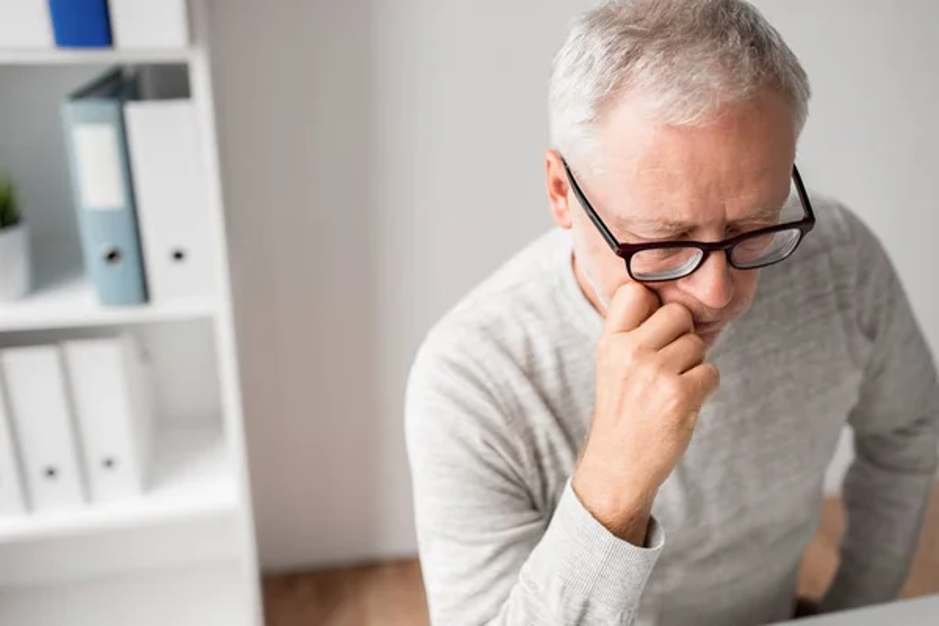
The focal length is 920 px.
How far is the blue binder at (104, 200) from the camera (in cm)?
154.2
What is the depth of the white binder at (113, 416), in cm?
173.8
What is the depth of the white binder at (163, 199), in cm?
156.4
